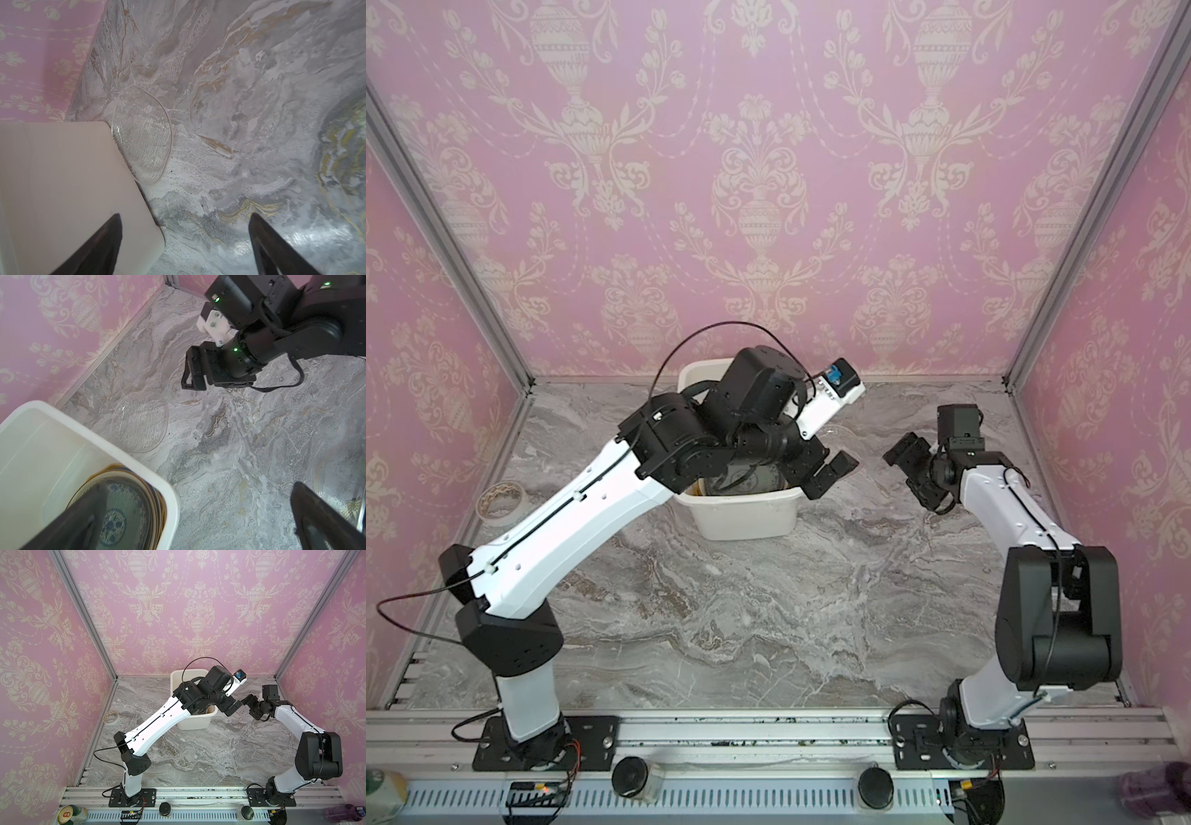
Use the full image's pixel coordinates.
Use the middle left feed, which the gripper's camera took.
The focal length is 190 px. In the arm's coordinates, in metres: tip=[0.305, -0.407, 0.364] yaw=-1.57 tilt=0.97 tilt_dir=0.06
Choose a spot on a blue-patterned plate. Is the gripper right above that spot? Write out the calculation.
Blue-patterned plate: at (112, 523)
Where the gripper would land: (211, 495)
Gap right in the image ~ -0.183 m
Gap up in the image ~ -0.041 m
Image right, in the arm's axes = (cos(yaw), sin(yaw)) = (cos(-1.57), sin(-1.57)) = (0.001, -1.000)
Image up, in the arm's axes = (-sin(yaw), cos(yaw)) = (1.000, 0.001)
Move = gap right * image right + gap up * image up = -0.183 * (0.001, -1.000) + (-0.041) * (1.000, 0.001) = (-0.041, 0.183) m
Target = tip + move = (0.305, -0.407) + (-0.041, 0.183) = (0.264, -0.224) m
Distance to move = sqrt((-0.041)**2 + 0.183**2) = 0.188 m
Lined up (within 0.02 m)? 0.188 >= 0.02, so no
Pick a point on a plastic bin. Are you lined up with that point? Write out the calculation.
Plastic bin: at (17, 452)
Where the gripper would land: (211, 495)
Gap right in the image ~ -0.345 m
Gap up in the image ~ 0.066 m
Image right, in the arm's axes = (cos(yaw), sin(yaw)) = (cos(-1.57), sin(-1.57)) = (0.001, -1.000)
Image up, in the arm's axes = (-sin(yaw), cos(yaw)) = (1.000, 0.001)
Move = gap right * image right + gap up * image up = -0.345 * (0.001, -1.000) + 0.066 * (1.000, 0.001) = (0.066, 0.345) m
Target = tip + move = (0.305, -0.407) + (0.066, 0.345) = (0.371, -0.062) m
Distance to move = sqrt(0.066**2 + 0.345**2) = 0.351 m
Lined up (within 0.02 m)? 0.351 >= 0.02, so no
